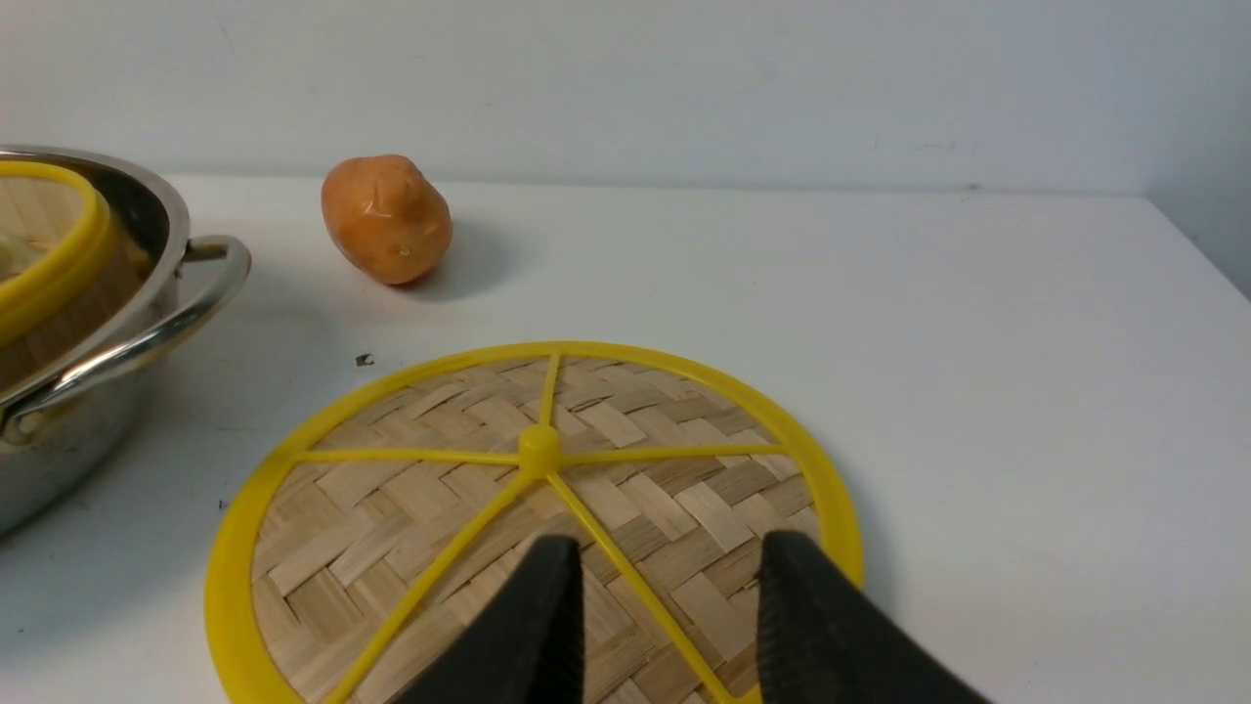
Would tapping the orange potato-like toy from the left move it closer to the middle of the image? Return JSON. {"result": "yes"}
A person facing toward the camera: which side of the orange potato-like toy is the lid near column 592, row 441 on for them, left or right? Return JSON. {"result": "left"}
